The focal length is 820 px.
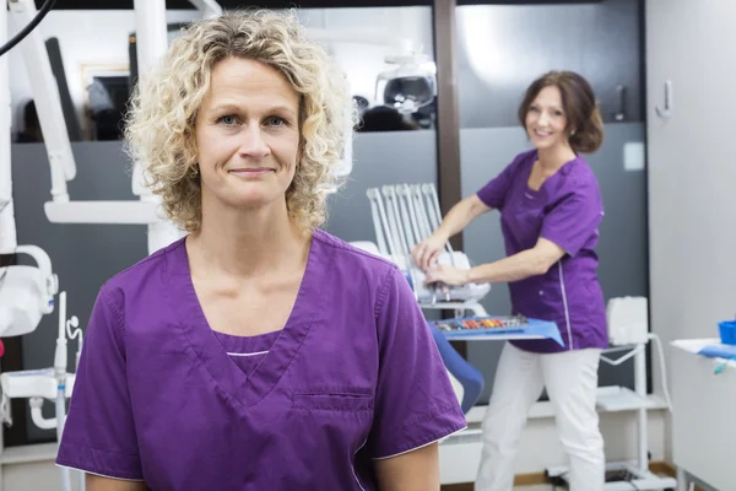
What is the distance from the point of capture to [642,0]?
9.74ft

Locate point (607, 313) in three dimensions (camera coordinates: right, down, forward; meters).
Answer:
(0.80, 0.23, 2.71)

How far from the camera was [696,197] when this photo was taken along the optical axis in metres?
2.66

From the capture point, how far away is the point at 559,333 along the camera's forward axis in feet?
7.18

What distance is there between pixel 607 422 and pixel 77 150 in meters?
2.08

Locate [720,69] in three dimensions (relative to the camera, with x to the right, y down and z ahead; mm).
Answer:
(1073, -536, 2480)

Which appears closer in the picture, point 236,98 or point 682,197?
point 236,98

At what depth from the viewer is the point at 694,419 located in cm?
224

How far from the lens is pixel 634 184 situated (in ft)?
9.81

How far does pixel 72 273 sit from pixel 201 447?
191 cm

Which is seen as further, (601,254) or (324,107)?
(601,254)

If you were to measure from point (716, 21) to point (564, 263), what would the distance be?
941 mm

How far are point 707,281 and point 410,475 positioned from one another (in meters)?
1.86

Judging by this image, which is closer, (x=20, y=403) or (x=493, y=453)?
(x=493, y=453)

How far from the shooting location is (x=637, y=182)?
2.99 meters

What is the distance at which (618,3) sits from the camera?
296 centimetres

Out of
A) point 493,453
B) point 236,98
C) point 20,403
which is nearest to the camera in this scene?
point 236,98

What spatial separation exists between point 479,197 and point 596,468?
2.80 ft

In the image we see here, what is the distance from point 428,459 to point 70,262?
198 centimetres

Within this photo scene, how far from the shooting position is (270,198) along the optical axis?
100 cm

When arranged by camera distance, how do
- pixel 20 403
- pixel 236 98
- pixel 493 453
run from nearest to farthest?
pixel 236 98
pixel 493 453
pixel 20 403

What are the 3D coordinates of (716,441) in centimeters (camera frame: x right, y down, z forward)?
(91, 51, 214)

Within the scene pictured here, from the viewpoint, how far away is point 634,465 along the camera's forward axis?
113 inches
